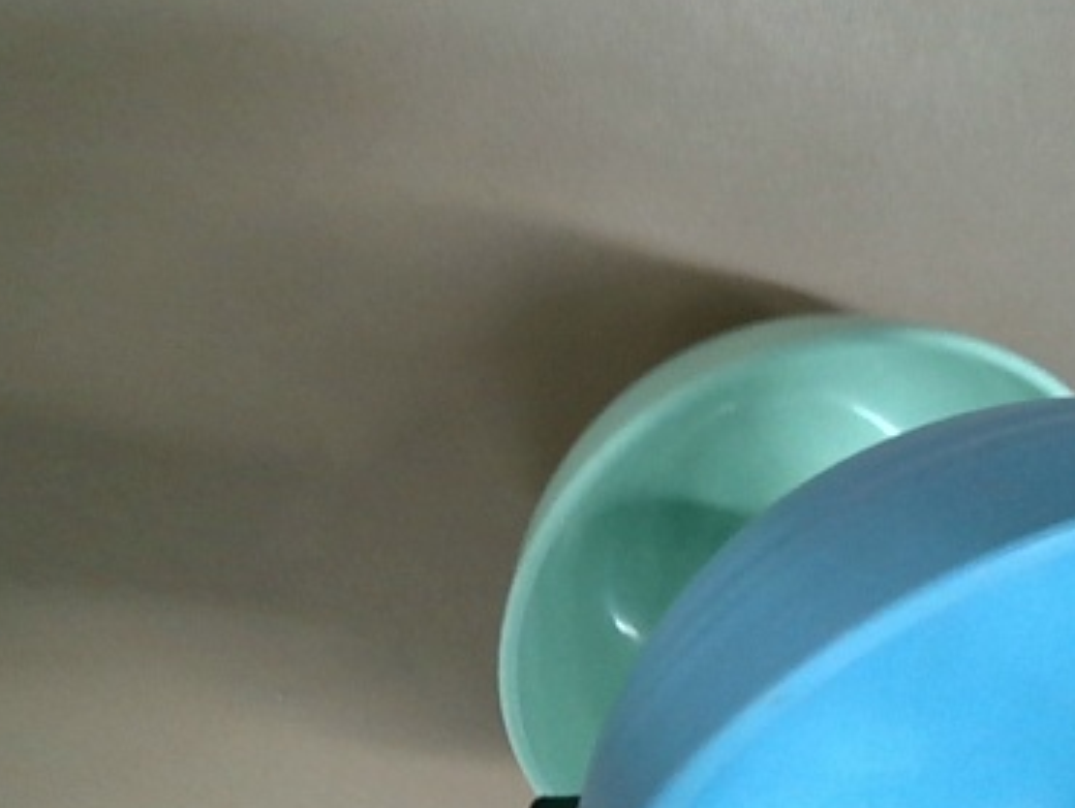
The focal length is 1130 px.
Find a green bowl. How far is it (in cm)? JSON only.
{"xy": [692, 510], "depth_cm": 24.7}
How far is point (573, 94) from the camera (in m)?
0.224
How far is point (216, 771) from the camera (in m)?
0.271
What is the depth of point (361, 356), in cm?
23.7
